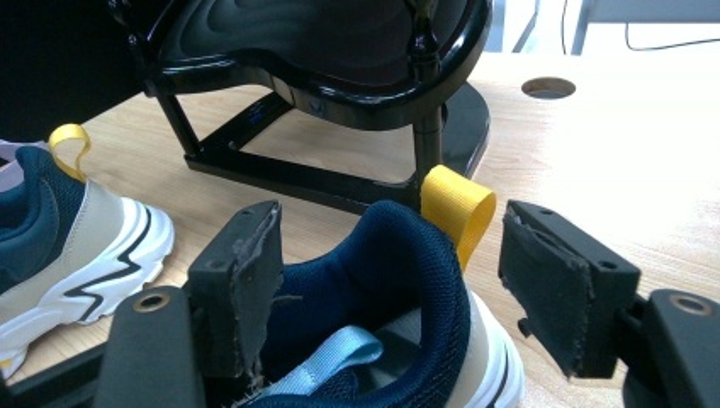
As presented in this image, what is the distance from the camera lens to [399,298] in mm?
155

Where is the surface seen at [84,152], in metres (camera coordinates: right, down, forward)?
(-0.170, -0.032, 0.226)

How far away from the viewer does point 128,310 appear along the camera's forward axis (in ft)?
0.202

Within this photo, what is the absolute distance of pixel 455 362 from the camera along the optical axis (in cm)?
11.1

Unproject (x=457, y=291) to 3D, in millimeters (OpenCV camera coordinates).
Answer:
(29, 26, 108)

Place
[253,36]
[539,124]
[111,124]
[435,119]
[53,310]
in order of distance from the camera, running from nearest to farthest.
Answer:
[435,119]
[53,310]
[253,36]
[539,124]
[111,124]

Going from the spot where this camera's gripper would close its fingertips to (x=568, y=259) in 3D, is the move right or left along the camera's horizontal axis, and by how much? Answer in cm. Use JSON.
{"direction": "right", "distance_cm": 3.3}

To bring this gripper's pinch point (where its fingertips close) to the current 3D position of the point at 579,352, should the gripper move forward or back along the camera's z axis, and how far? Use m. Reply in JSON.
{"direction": "back", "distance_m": 0.041}

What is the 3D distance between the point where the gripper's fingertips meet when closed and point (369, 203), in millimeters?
157

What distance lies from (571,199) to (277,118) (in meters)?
0.303

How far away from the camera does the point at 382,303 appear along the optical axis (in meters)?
0.159

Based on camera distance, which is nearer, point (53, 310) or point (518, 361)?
point (518, 361)

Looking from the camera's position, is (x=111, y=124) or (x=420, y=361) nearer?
(x=420, y=361)

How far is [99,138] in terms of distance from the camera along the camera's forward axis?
46.1 cm

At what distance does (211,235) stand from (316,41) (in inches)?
6.50

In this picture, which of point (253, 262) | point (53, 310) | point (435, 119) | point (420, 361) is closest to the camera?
point (253, 262)

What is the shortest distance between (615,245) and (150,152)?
0.439 meters

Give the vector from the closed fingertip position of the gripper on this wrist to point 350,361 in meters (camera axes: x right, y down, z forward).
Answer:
(-0.012, 0.054, 0.030)

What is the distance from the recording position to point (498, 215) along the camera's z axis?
0.255 meters

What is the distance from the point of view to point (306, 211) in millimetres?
291

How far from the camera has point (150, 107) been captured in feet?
1.666

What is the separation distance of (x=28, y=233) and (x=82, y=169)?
246mm

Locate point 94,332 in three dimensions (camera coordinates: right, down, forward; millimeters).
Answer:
(-171, 84, 237)

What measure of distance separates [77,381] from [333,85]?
0.568 ft

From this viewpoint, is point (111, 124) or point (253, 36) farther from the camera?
point (111, 124)

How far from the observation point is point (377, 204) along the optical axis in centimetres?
13.2

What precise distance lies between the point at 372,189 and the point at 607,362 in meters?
0.216
